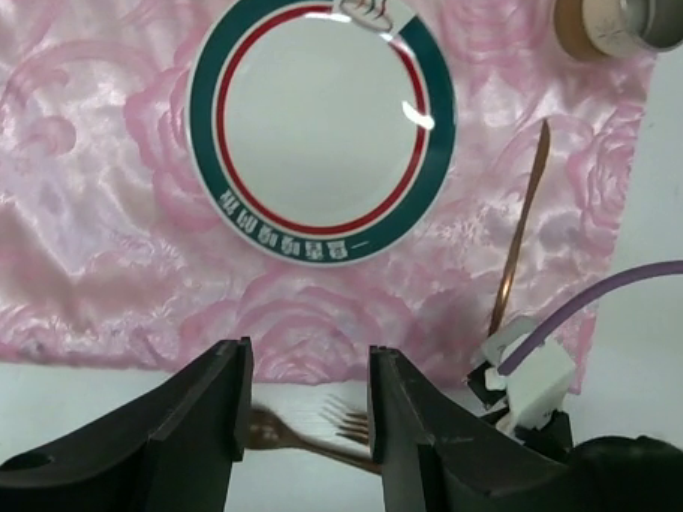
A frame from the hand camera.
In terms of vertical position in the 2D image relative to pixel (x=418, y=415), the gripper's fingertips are further up.
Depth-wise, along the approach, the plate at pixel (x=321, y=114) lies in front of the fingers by 11.2 inches.
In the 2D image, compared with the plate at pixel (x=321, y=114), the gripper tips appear lower.
